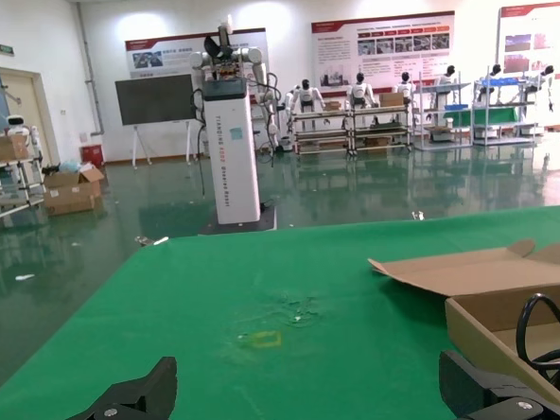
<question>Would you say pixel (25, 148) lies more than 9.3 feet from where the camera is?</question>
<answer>Yes.</answer>
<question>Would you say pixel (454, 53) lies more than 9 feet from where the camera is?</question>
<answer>Yes.</answer>
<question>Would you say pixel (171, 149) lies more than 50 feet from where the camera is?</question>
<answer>No.</answer>
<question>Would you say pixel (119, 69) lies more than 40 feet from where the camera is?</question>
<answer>No.</answer>
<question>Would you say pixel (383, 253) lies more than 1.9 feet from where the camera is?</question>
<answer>Yes.</answer>
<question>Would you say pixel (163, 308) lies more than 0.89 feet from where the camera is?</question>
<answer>Yes.</answer>
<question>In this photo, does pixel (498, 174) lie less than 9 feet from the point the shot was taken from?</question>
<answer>No.</answer>
